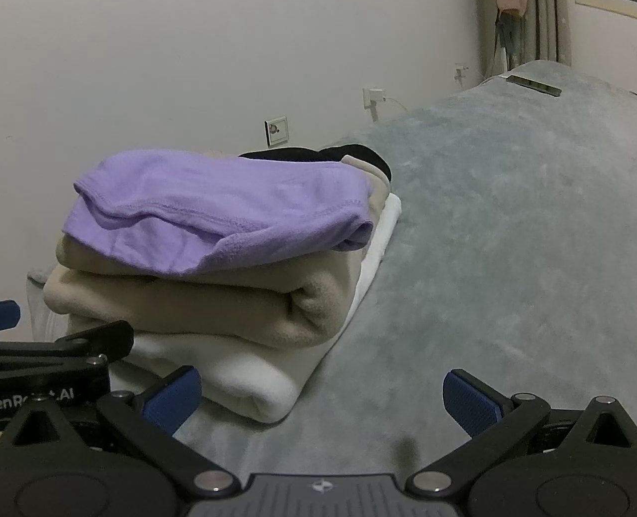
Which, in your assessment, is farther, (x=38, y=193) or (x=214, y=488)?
(x=38, y=193)

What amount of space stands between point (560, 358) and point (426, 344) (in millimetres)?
95

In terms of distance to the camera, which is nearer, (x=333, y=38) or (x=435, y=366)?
(x=435, y=366)

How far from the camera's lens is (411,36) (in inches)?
61.73

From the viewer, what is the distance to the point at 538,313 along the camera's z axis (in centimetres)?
23.7

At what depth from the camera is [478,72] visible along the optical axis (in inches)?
83.41

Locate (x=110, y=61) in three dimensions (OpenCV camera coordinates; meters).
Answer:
(-0.576, -0.561, 0.810)

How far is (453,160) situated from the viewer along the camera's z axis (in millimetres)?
443

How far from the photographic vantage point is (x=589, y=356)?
0.198 m

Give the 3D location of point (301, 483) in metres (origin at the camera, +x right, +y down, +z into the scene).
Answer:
(-0.003, 0.037, 0.054)

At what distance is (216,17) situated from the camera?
963mm

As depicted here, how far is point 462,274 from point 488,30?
2.545 meters

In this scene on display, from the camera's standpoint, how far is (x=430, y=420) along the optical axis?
0.613 feet

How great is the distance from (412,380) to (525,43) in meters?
2.539

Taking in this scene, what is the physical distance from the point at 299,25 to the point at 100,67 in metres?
0.717

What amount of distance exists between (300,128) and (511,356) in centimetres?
126.8

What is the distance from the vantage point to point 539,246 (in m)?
0.297

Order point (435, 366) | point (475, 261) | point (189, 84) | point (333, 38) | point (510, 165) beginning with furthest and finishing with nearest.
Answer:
point (333, 38) → point (189, 84) → point (510, 165) → point (475, 261) → point (435, 366)

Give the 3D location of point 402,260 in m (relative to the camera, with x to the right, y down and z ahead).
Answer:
(0.068, 0.002, 0.300)

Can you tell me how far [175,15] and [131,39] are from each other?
0.509ft

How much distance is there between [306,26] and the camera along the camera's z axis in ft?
3.895

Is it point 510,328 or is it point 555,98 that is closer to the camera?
point 510,328

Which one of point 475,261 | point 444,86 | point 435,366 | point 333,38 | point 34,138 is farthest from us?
point 444,86
